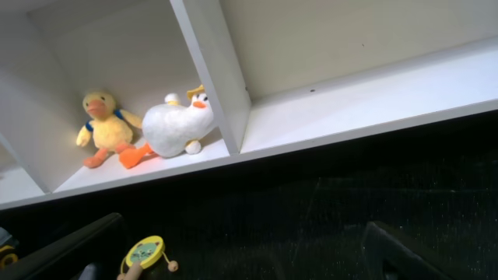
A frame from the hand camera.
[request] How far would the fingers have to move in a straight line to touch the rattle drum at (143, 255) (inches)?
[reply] 11.3 in
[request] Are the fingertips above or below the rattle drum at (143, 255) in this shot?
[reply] above
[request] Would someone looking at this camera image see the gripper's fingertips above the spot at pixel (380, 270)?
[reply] yes
